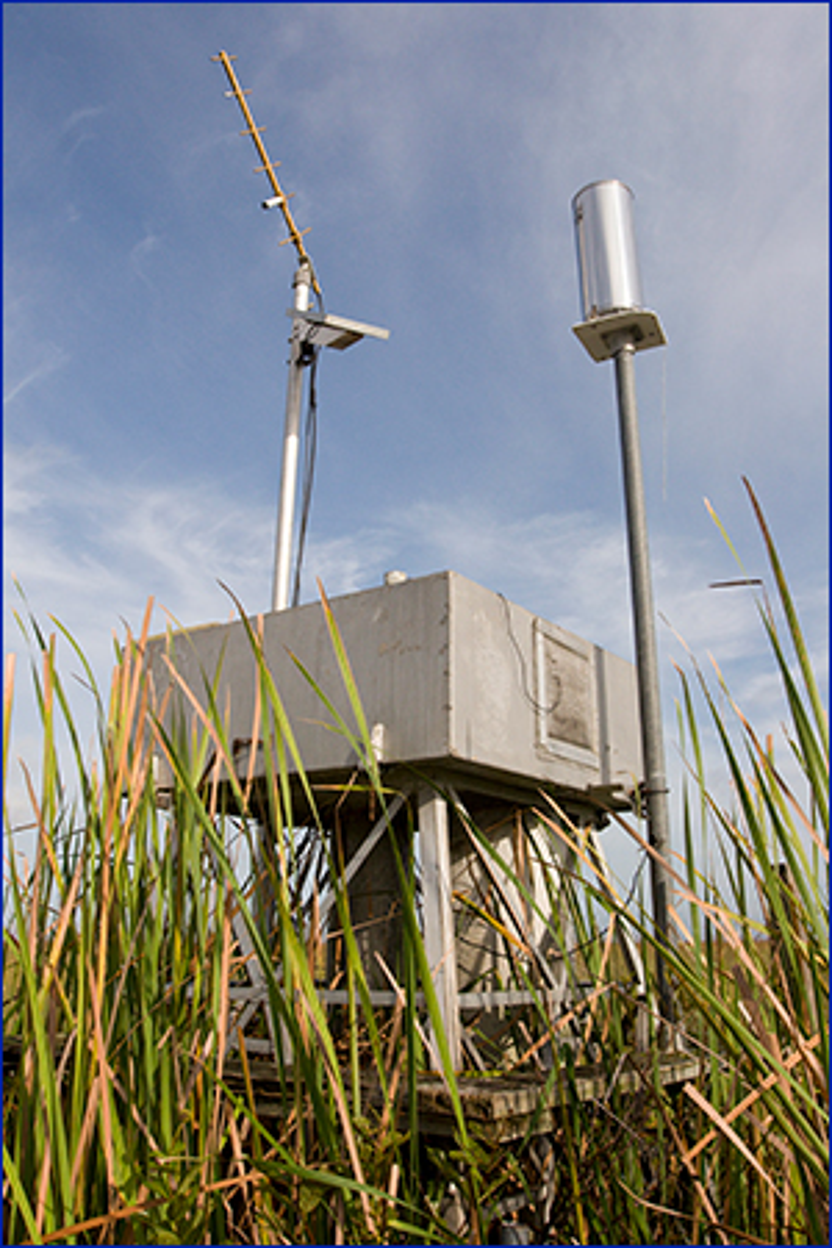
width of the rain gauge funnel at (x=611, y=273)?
About 0.19 m.
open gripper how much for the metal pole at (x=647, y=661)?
About 0.05 m.
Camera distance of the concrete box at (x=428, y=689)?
About 3.88 m.
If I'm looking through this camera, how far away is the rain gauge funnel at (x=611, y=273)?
About 4.46 m.
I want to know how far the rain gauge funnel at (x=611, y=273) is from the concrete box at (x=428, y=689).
About 1.66 m.
